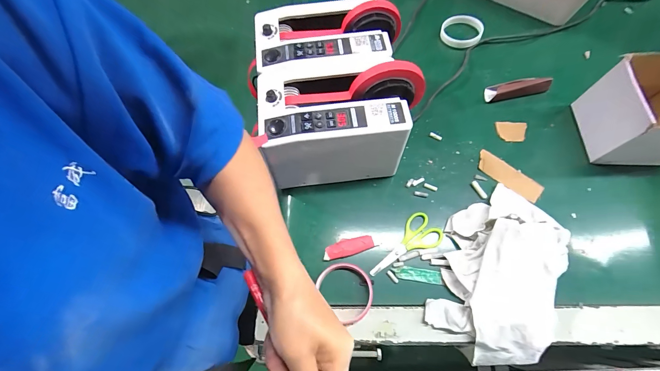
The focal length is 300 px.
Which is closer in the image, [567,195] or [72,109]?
[72,109]

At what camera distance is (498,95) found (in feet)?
1.868

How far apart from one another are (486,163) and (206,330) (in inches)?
19.95

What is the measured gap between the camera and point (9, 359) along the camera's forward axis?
150 mm

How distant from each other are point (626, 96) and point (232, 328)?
718mm

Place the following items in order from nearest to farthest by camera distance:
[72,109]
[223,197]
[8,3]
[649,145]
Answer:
[8,3], [72,109], [223,197], [649,145]

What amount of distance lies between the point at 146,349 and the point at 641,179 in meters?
0.758

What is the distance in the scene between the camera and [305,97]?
44.2 cm

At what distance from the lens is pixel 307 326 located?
21.4 cm

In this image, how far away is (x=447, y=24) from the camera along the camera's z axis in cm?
65.1

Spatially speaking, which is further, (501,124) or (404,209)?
(501,124)

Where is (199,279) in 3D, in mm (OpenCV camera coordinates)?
(-158, 113, 364)

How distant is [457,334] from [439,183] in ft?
0.773

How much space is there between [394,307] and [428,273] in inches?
2.99

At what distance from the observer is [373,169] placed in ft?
1.613

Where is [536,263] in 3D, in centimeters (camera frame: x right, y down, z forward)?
(27.4, 10.4, 39.9)

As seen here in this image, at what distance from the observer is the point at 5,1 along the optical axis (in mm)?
144

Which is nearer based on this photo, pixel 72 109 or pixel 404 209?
pixel 72 109

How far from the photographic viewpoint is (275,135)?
40.4cm

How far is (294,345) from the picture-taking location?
0.208 meters

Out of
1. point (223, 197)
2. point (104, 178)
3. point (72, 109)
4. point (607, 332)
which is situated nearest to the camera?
point (72, 109)

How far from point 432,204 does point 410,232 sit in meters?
0.064

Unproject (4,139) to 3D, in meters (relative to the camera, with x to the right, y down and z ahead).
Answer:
(-0.161, -0.023, 0.149)
